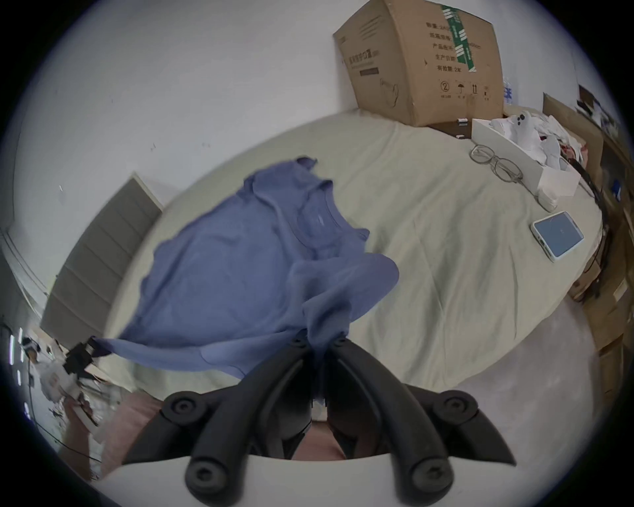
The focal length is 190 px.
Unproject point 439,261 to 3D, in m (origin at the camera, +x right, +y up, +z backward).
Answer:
(0.149, -0.009, -0.197)

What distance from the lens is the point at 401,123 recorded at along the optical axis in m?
0.518

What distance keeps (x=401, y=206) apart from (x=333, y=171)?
0.651ft

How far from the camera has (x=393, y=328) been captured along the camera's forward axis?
17.2cm

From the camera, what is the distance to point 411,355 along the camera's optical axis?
148mm

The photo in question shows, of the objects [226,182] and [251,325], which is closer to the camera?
[251,325]

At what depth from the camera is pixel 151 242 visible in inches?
25.80

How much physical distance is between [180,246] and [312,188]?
399 mm

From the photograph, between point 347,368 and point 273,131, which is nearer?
point 347,368

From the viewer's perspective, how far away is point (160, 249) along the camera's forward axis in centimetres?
50.4

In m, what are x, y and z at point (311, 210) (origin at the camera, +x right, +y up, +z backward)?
(-0.009, 0.078, -0.327)

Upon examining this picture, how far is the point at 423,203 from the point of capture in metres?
0.261

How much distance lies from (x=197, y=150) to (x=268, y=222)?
1.017 m

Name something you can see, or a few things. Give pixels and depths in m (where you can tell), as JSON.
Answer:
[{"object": "blue cloth", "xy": [240, 267], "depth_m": 0.302}, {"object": "phone", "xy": [557, 236]}, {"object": "white box", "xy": [520, 165]}]

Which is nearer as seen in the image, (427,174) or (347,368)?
(347,368)

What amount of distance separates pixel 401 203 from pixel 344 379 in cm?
27.8

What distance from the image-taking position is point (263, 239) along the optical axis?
32.2 cm

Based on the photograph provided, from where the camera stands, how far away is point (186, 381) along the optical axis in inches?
7.86
